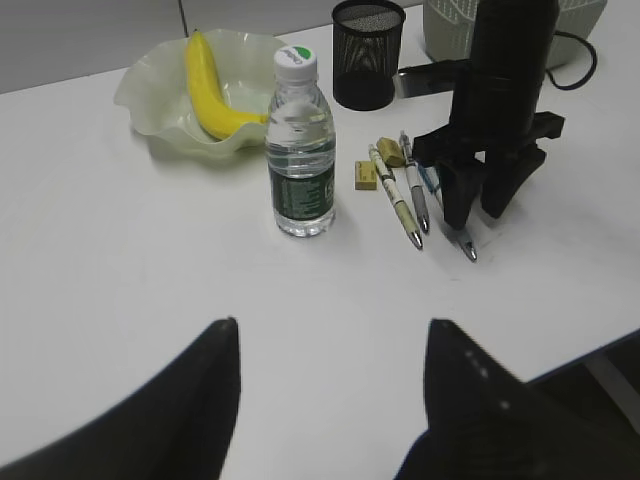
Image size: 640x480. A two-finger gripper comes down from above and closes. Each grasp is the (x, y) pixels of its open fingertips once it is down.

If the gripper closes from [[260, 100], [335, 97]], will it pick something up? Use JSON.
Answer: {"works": true}

